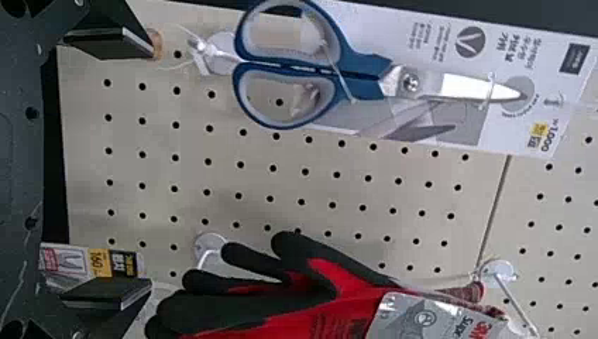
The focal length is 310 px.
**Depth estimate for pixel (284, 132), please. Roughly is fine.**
That's 27 centimetres.

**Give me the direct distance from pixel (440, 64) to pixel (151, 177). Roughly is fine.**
About 25 centimetres.

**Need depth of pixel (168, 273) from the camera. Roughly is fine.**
It's roughly 30 centimetres from the lens.

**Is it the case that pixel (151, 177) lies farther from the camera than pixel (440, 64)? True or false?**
True

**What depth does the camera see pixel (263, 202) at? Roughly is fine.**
It's about 28 centimetres away.

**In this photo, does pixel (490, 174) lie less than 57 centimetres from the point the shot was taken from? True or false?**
True

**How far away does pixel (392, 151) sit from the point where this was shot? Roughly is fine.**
About 28 centimetres from the camera.

